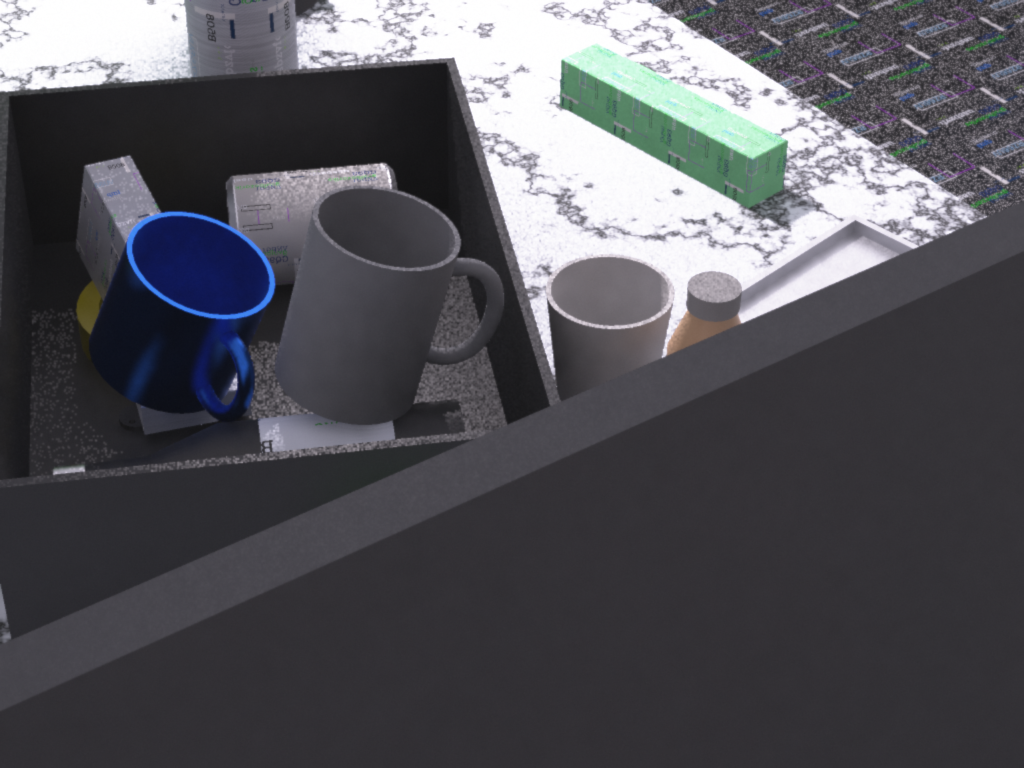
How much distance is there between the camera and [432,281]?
110.3 cm

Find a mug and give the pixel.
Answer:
(373,308)

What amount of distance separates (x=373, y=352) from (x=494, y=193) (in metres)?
0.174

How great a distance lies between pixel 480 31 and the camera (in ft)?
5.428

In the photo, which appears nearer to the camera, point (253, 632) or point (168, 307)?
point (253, 632)

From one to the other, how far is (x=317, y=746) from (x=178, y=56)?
3.752 ft

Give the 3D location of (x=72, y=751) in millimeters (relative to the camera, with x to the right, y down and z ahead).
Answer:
(-107, 89, 496)

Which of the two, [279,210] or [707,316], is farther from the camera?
[279,210]

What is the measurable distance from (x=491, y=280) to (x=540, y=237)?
282 mm

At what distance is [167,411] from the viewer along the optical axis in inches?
46.64

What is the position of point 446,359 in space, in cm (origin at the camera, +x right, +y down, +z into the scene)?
(-3.8, -1.4, 117.3)

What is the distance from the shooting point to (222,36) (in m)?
1.399

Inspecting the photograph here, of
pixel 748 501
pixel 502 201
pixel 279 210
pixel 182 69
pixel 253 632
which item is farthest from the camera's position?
pixel 182 69

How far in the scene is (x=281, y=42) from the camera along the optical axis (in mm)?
1417

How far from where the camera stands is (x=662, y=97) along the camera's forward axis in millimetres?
1491

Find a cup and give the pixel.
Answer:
[607, 303]

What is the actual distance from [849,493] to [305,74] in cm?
79.3

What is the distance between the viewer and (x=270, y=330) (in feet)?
4.357

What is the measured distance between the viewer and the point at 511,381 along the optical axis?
1.217 meters
